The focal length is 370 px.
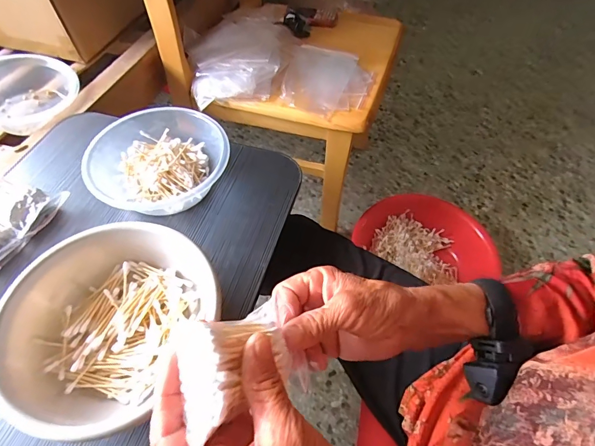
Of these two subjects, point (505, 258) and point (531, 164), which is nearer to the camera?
point (505, 258)

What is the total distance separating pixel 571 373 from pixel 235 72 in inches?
26.29

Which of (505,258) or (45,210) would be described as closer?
(45,210)

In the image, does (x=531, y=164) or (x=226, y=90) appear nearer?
(x=226, y=90)

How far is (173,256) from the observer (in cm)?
39.2

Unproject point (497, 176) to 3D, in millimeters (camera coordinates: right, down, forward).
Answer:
(628, -145, 1167)

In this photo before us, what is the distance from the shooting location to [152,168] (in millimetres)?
469

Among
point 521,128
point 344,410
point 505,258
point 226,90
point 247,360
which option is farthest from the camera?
point 521,128

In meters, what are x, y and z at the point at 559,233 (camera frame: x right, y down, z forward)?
(0.740, 0.030, 1.050)

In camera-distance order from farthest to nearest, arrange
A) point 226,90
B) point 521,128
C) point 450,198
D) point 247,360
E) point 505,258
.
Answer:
point 521,128
point 450,198
point 505,258
point 226,90
point 247,360

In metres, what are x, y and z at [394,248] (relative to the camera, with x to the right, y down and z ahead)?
(0.247, 0.066, 0.951)

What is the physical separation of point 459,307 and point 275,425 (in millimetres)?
186

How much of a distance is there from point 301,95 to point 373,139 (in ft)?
1.983

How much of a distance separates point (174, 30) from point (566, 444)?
738mm

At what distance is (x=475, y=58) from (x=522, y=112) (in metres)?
0.340

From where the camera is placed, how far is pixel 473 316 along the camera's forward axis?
1.016 feet

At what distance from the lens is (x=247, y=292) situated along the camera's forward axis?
412 mm

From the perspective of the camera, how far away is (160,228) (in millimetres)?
378

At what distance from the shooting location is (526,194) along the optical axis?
1131 millimetres

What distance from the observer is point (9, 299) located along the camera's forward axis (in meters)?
0.330

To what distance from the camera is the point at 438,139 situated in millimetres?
1276

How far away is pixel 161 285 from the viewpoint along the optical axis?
388 mm

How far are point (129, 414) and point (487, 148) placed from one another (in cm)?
127.5
